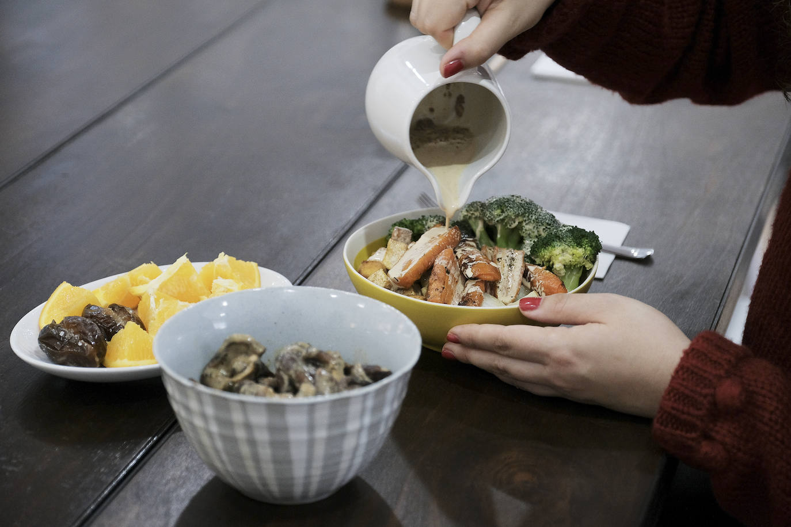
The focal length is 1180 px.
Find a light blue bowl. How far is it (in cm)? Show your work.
Position in the image: (296, 424)
Edges: (170, 400), (407, 377)
Span in the image = sqrt((407 - 170)^2 + (400 - 377)^2) = 238 px
Physical span ≈ 13.4 cm
Distance = focal length * physical span / span in the image = 1180 * 13.4 / 238 = 66.4 cm
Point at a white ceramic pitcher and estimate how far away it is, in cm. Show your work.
Position in the image: (437, 101)
Edges: (384, 54), (495, 161)
Span in the image = sqrt((495 - 384)^2 + (161 - 54)^2) = 154 px
Physical span ≈ 11.3 cm
Distance = focal length * physical span / span in the image = 1180 * 11.3 / 154 = 86.6 cm
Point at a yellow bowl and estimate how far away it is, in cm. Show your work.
Position in the image: (417, 308)
Edges: (343, 256), (535, 322)
Span in the image = sqrt((535 - 343)^2 + (322 - 256)^2) = 203 px
Physical span ≈ 14.0 cm
Distance = focal length * physical span / span in the image = 1180 * 14.0 / 203 = 81.4 cm
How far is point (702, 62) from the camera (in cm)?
105.3
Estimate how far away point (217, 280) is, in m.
0.841
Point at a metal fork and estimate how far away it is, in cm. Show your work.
Position in the image: (604, 247)
Edges: (418, 198), (650, 255)
Span in the image = sqrt((650 - 418)^2 + (255 - 198)^2) = 239 px
Physical span ≈ 20.0 cm
Distance = focal length * physical span / span in the image = 1180 * 20.0 / 239 = 98.7 cm
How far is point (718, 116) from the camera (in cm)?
129.3
